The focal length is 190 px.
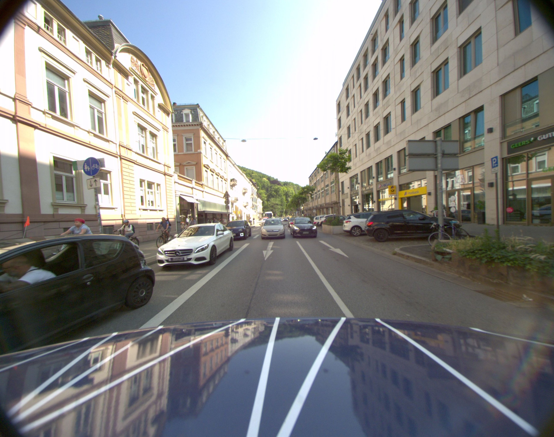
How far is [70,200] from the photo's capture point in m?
9.90

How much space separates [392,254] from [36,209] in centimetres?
1506

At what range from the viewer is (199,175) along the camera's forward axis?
1041 inches

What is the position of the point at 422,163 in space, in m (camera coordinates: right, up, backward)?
(5.27, 2.09, -7.08)

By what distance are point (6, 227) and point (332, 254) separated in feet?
41.5

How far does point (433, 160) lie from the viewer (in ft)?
23.5

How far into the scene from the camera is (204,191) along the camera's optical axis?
26.5 metres

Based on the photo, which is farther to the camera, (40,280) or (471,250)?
(471,250)

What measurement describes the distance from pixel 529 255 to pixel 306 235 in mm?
10852

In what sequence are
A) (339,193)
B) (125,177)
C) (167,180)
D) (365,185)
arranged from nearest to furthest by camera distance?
1. (125,177)
2. (167,180)
3. (365,185)
4. (339,193)

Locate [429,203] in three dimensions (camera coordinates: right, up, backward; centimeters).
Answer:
(1325, 154, -1704)

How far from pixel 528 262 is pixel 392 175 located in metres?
21.9

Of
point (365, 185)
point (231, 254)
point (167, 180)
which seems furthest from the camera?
point (365, 185)

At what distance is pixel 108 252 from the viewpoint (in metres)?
3.29

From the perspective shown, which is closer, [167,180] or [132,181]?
[132,181]

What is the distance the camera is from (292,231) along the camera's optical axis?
14.6 meters

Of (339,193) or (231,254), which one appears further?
(339,193)

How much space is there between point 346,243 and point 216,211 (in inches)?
950

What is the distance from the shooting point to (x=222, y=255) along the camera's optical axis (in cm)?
921

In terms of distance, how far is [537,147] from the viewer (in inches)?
385

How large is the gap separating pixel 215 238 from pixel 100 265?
4247 millimetres

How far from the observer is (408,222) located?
9.75 metres

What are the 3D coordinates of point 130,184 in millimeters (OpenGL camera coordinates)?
(-10236, 2478, -13491)
